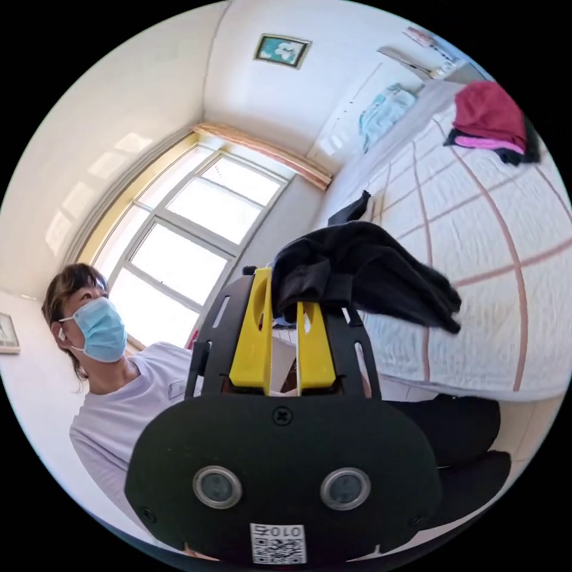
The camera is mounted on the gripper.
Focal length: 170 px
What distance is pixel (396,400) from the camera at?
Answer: 0.30 m
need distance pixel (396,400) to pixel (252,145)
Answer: 2.94 m
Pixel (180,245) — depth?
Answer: 1.77 m
